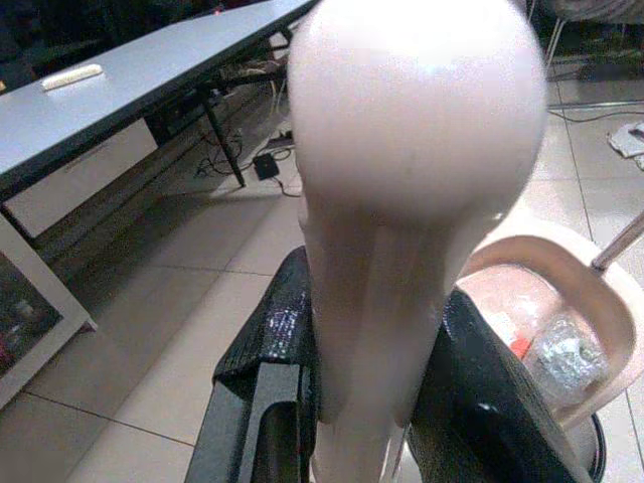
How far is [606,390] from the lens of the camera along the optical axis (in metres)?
0.46

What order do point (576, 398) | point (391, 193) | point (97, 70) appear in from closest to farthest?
point (391, 193) → point (576, 398) → point (97, 70)

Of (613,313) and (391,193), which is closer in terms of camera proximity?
(391,193)

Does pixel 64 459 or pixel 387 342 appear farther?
pixel 64 459

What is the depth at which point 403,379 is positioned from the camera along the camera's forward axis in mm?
66

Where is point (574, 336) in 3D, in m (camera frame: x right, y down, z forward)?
(0.310, 0.119, 0.510)

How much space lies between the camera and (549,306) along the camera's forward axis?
54.3 centimetres

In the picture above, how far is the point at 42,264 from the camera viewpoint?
1.12 metres

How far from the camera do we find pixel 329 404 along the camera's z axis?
0.07m

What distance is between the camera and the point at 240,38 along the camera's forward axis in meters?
0.84

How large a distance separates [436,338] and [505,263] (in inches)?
22.56

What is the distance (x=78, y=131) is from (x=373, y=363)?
60.4 cm

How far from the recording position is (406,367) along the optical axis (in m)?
0.06

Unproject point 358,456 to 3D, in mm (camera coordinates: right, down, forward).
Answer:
(7, 44, 83)

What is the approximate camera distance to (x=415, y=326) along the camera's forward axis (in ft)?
0.19

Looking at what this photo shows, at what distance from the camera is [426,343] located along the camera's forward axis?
6.2 centimetres

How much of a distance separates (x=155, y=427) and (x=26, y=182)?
0.66 m

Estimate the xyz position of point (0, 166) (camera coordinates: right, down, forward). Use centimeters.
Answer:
(-38.5, -8.9, 48.4)

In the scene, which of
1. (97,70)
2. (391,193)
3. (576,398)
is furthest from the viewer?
(97,70)

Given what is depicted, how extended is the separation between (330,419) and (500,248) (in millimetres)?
553

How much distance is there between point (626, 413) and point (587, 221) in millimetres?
569

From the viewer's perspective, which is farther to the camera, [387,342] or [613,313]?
[613,313]
